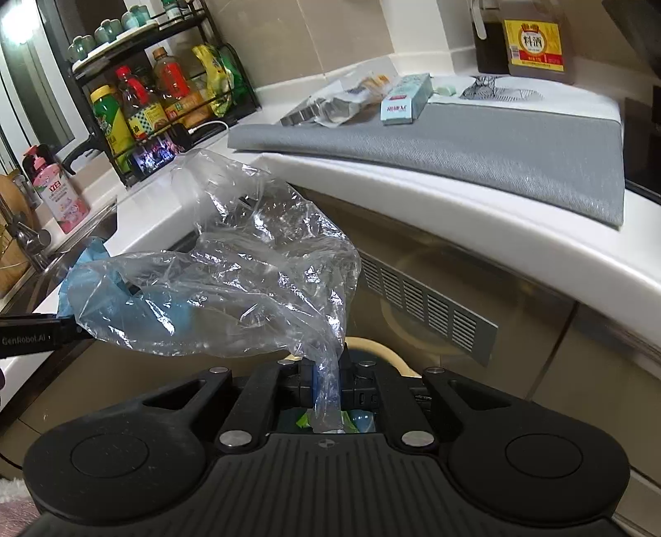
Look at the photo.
| depth of the spot at pixel (474, 141) | 20.9 centimeters |
| lens-to-spot at pixel (315, 383) distance | 9.4 centimeters |
| nearer the camera, the spot at pixel (192, 274) or the spot at pixel (378, 392) | the spot at pixel (378, 392) |
| closest between the spot at pixel (536, 382) and the spot at pixel (161, 448) | the spot at pixel (161, 448) |
